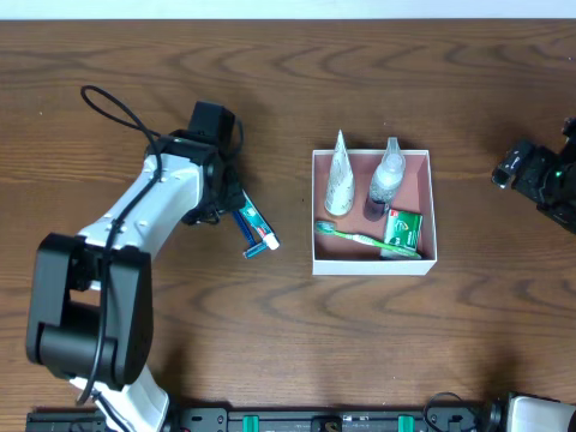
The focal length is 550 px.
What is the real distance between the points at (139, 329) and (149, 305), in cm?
2.4
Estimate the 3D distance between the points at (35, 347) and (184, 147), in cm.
27.9
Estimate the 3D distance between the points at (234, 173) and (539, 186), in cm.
42.4
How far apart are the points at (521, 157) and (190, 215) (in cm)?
47.0
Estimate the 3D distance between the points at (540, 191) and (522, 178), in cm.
2.7
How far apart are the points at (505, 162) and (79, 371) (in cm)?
55.4
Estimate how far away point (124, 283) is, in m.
0.460
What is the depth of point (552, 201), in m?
0.669
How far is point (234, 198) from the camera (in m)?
0.824
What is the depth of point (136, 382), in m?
0.587
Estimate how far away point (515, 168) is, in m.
0.709
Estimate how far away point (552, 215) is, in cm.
70.0
